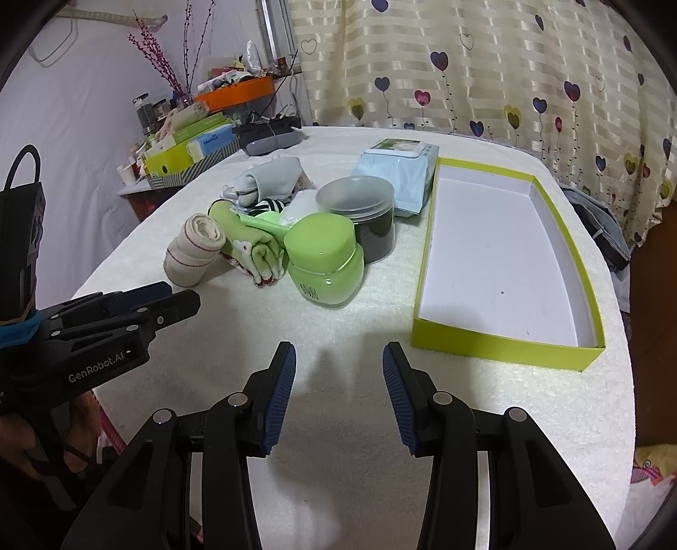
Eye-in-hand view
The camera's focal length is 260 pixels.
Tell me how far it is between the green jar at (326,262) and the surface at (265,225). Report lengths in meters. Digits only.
0.075
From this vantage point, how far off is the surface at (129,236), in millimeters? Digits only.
389
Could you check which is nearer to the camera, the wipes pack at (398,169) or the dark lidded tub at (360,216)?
dark lidded tub
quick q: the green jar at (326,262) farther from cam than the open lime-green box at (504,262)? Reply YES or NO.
NO.
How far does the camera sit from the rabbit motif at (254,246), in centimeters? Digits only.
20.3
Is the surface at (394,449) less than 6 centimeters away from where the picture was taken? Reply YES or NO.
NO.
